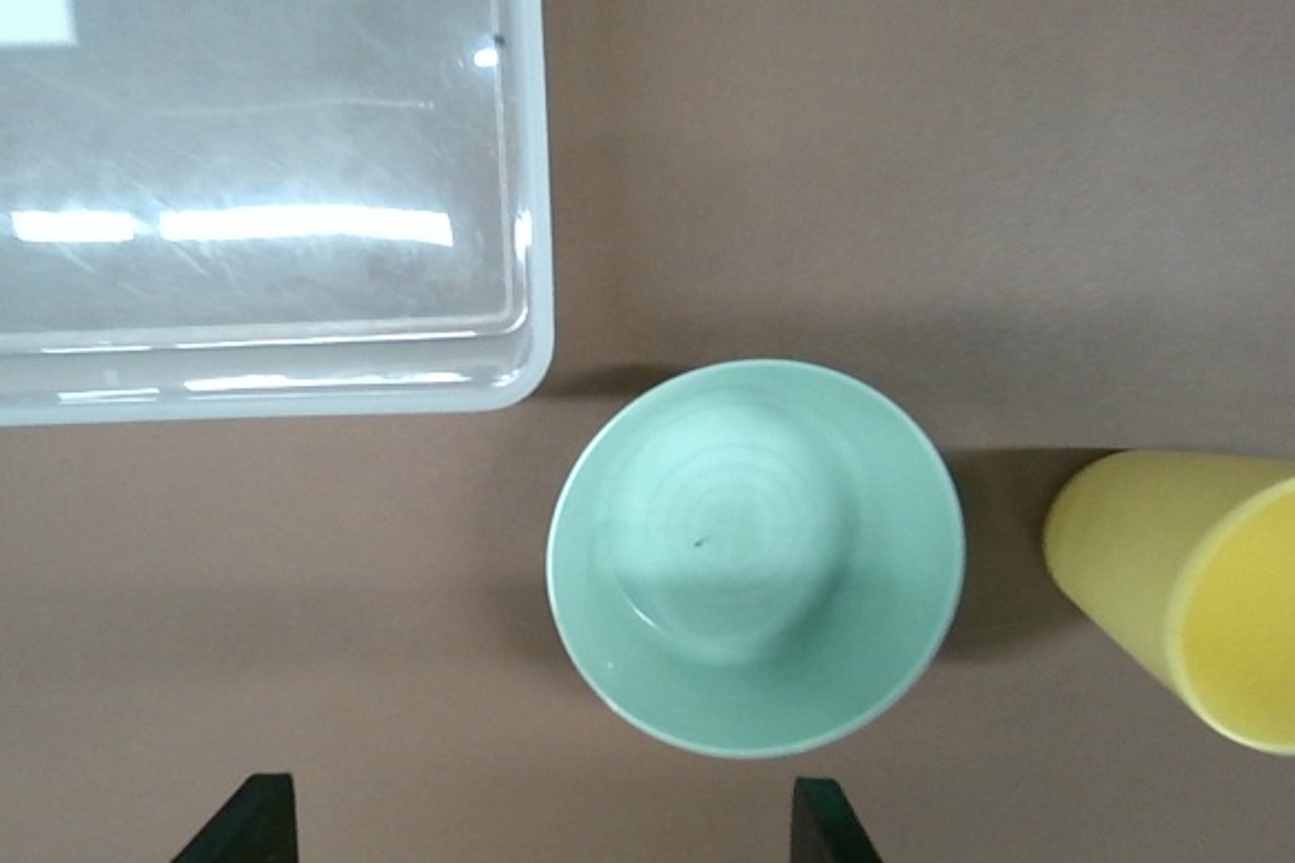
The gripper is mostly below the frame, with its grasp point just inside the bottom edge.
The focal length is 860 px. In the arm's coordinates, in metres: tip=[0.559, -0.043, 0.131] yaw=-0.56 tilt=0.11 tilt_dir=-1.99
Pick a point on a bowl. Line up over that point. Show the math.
Bowl: pixel (757, 555)
Spot straight below the gripper: (560, 609)
Offset right in the picture ≈ 0.067 m
Offset up in the picture ≈ 0.019 m
Picture right, in the arm's axes = (cos(yaw), sin(yaw)) = (cos(-0.56), sin(-0.56)) = (0.847, -0.531)
Picture up, in the arm's axes = (-sin(yaw), cos(yaw)) = (0.531, 0.847)
Move = offset right · picture right + offset up · picture up = 0.067 · (0.847, -0.531) + 0.019 · (0.531, 0.847) = (0.067, -0.019) m
Target = tip + move = (0.559, -0.043) + (0.067, -0.019) = (0.626, -0.062) m
Distance to move = √(0.067² + (-0.019)²) = 0.070 m
Lined up before moving (within 0.02 m)? 0.070 ≥ 0.02, so no
